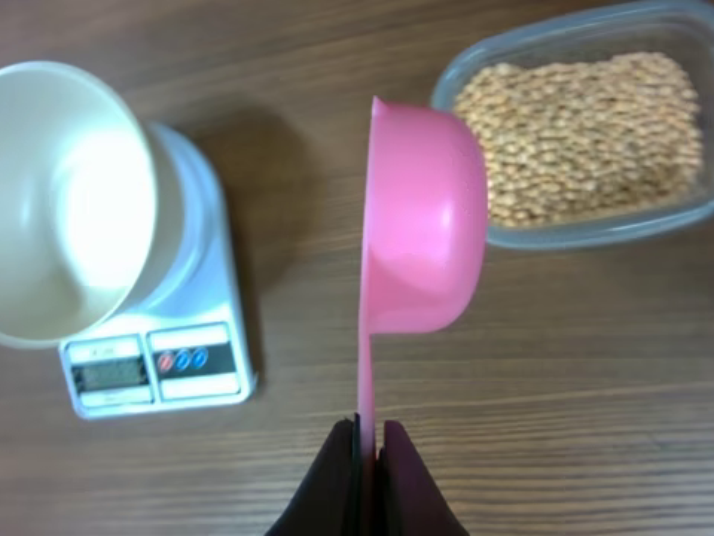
viewer distance to the point at (203, 447): 38.1 cm
the point at (203, 447) ↔ the point at (427, 484) distance: 35.7 cm
distance from camera to the point at (347, 442): 8.1 cm
distance from camera to the point at (48, 367): 41.0 cm
range delta the point at (487, 319) minus the point at (427, 484): 26.6 cm
the point at (100, 441)-the point at (200, 189) closer to camera: The point at (200, 189)
